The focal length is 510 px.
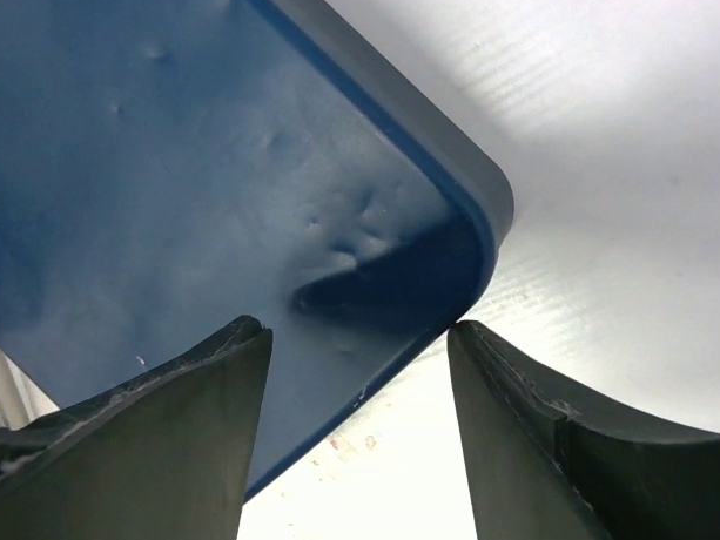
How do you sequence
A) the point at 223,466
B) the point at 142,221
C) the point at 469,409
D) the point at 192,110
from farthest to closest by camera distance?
the point at 142,221 > the point at 192,110 > the point at 469,409 > the point at 223,466

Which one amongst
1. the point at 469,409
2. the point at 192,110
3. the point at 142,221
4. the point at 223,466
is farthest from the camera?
the point at 142,221

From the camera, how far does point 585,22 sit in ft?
0.507

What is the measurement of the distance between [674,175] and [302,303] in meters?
0.123

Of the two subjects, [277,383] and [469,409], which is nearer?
[469,409]

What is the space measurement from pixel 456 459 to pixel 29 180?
20.1 cm

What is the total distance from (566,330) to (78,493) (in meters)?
0.170

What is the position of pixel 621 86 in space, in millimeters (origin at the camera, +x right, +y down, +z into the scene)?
(82, -57, 156)

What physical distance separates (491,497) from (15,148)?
18.5cm

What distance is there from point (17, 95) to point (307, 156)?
0.107 metres

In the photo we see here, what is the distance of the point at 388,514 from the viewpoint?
0.817 ft

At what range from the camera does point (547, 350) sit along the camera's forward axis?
7.54 inches

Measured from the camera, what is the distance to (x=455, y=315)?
5.46 inches

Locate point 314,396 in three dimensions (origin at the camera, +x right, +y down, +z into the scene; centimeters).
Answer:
(-1.5, 4.0, 16.4)

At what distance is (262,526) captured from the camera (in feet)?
0.948

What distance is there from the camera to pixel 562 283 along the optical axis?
18.2cm

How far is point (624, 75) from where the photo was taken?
0.509ft

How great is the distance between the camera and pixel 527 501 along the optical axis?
8.0cm

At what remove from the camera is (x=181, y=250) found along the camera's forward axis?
166 mm

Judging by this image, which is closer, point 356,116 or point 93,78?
point 356,116

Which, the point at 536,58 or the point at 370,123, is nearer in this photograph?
the point at 370,123

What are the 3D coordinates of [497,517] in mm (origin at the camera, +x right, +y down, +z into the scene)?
(27, 48, 98)

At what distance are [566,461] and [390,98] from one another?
0.333 feet
